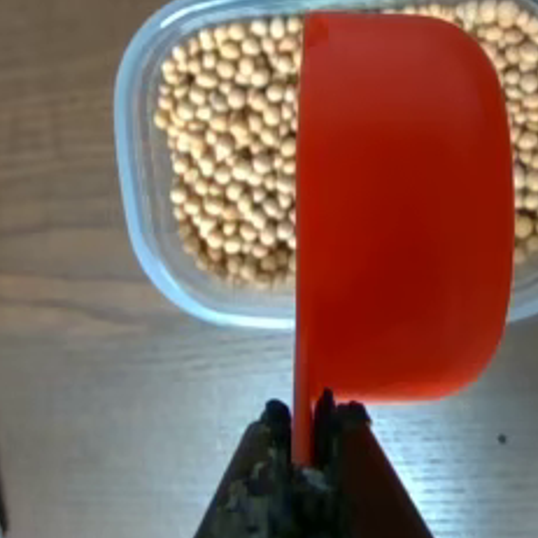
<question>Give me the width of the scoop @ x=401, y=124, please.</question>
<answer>1.1 in</answer>
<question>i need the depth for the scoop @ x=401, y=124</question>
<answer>3.9 in</answer>
